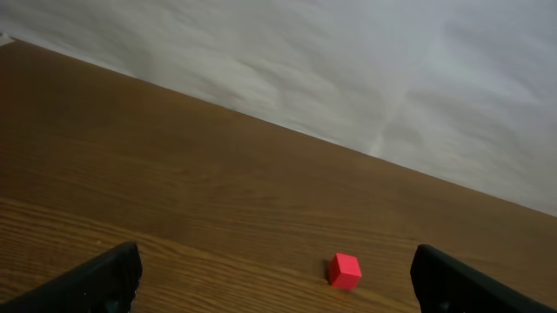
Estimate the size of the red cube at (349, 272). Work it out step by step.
Real size ≈ 3.9 cm
Edges: (327, 267), (362, 275)
Apparent size = √((362 - 327)² + (275 - 267)²) = 36 px
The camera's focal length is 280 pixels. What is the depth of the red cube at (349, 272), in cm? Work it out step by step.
Depth = focal length · real size / apparent size = 280 · 3.9 / 36 = 30.3 cm
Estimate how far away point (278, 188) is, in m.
0.436
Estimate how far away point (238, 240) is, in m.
0.326
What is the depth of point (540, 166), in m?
0.654
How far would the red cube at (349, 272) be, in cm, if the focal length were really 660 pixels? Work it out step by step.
Depth = focal length · real size / apparent size = 660 · 3.9 / 36 = 71.5 cm
